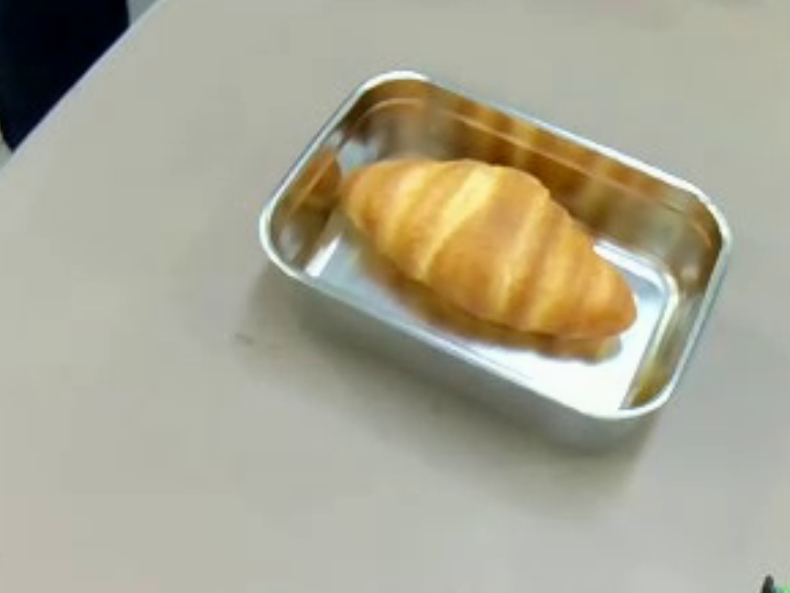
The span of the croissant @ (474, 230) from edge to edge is 3 in.
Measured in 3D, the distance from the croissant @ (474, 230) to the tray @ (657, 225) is 3 in.
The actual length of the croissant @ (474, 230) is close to 6 in.
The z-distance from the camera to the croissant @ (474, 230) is 17 in.
